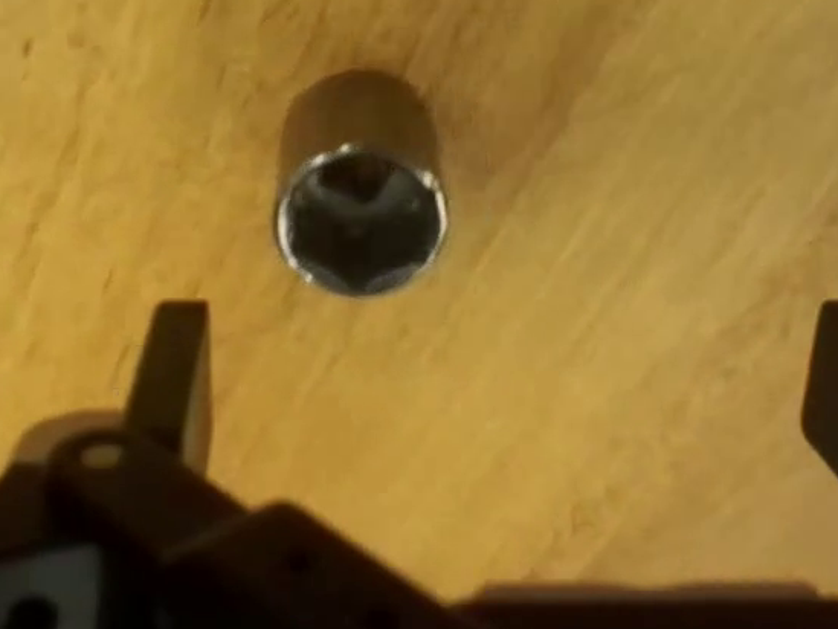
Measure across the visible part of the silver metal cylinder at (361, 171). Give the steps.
Actual size: about 3.9 cm
Endpoints: (361, 70), (361, 295)
Apparent size = 295 - 70 = 225 px
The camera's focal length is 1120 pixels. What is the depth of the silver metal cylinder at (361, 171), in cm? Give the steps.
Depth = focal length * actual size / apparent size = 1120 * 3.9 / 225 = 19.4 cm
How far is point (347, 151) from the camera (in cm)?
17.6
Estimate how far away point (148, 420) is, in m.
0.124
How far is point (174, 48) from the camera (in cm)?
19.3
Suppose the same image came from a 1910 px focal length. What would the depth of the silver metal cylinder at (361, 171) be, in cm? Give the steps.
Depth = focal length * actual size / apparent size = 1910 * 3.9 / 225 = 33.1 cm
